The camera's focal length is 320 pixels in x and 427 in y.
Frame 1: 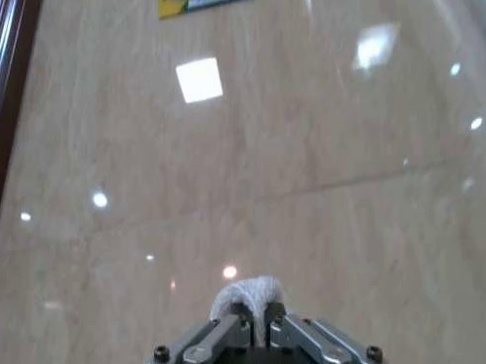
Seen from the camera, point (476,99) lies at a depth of 35.6 cm.
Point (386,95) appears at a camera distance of 37.1 cm.
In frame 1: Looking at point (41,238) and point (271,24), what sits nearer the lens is point (41,238).
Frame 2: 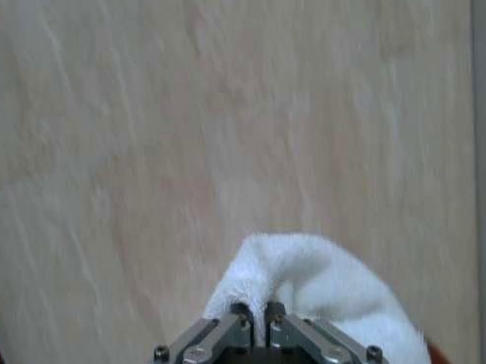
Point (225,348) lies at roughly 14.5 cm from the camera.
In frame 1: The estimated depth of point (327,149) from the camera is 35.0 cm.
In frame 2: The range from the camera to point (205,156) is 28.5 cm.
